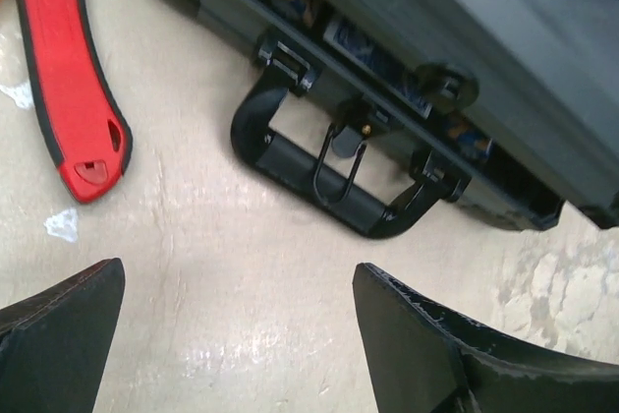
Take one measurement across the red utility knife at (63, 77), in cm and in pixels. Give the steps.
Real size ~ 3.3 cm
Edge pixels: (31, 87), (100, 67)
Apparent size = sqrt((100 - 31)**2 + (87 - 67)**2) = 72 px
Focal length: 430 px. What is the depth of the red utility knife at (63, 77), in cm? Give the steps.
Depth = focal length * real size / apparent size = 430 * 3.3 / 72 = 19.7 cm
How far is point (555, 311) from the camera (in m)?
0.365
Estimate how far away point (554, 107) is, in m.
0.194
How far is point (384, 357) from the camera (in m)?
0.112
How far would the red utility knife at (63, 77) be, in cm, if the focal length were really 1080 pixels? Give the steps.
Depth = focal length * real size / apparent size = 1080 * 3.3 / 72 = 49.5 cm
